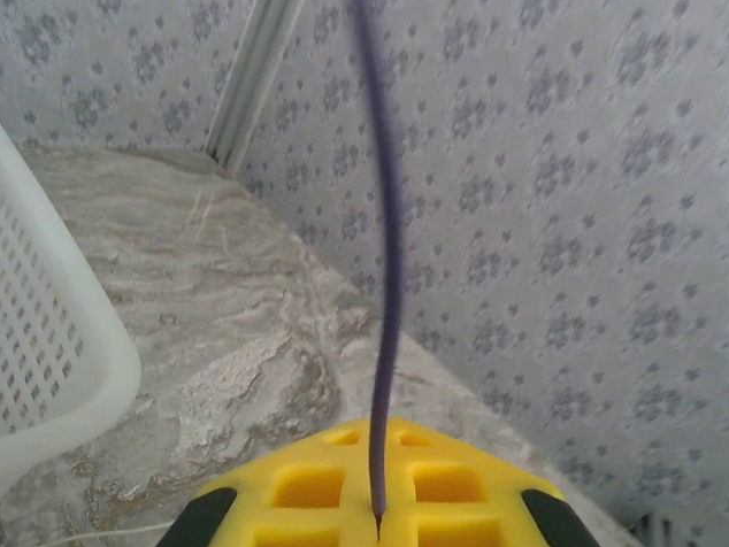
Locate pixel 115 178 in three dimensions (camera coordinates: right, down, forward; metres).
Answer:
(-0.268, -0.102, 0.487)

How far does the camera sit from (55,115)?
0.49 metres

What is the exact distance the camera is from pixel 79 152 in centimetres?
49.3

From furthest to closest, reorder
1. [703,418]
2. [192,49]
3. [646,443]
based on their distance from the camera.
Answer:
[192,49] > [646,443] > [703,418]

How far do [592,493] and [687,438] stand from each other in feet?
0.41

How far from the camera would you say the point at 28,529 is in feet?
0.73

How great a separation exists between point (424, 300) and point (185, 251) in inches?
11.61

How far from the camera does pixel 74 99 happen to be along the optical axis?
495mm

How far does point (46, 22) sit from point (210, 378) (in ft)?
1.25

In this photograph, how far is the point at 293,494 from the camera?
2.85 inches

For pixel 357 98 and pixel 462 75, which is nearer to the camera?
pixel 462 75

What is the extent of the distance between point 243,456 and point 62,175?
34.2 cm

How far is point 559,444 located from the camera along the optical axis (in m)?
0.53

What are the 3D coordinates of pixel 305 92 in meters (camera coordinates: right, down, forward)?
(-0.081, -0.248, 0.618)

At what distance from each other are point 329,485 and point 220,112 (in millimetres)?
676

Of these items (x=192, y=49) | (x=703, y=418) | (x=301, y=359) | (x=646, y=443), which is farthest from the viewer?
(x=192, y=49)

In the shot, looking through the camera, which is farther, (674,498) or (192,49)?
(192,49)

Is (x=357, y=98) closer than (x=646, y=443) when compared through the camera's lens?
No

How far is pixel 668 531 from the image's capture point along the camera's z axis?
0.47 m

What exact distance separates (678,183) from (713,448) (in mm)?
270

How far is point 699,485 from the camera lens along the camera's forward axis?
458mm

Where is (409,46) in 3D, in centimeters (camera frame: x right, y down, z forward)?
(5.4, -26.8, 53.0)

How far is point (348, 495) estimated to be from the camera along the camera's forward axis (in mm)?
63
